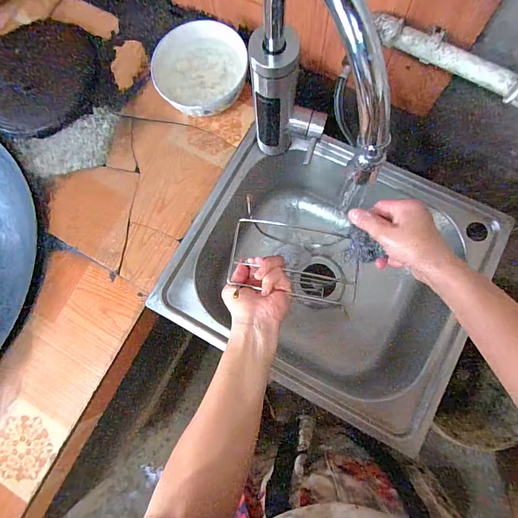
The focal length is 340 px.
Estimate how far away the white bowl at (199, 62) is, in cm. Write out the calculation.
Edge pixels: (150, 67), (248, 67)
True size ~ 16.2 cm
Size in the image = 248 - 150 = 98 px
Depth = focal length * true size / size in the image = 340 * 16.2 / 98 = 56.2 cm
